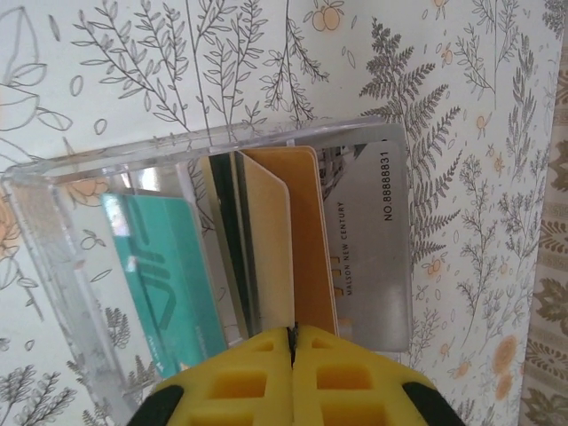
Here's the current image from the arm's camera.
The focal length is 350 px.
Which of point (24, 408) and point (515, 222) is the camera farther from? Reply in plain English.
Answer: In this photo, of point (24, 408) and point (515, 222), the more distant one is point (515, 222).
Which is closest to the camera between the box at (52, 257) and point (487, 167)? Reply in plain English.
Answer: Of the box at (52, 257) and point (487, 167), the lower depth value goes to the box at (52, 257).
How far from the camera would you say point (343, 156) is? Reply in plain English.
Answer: Measured from the camera, point (343, 156) is 118 mm away.
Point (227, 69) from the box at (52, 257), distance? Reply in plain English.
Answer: Measured point to point, point (227, 69) and the box at (52, 257) are 103 mm apart.
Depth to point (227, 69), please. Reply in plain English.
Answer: Point (227, 69) has a depth from the camera of 149 mm.
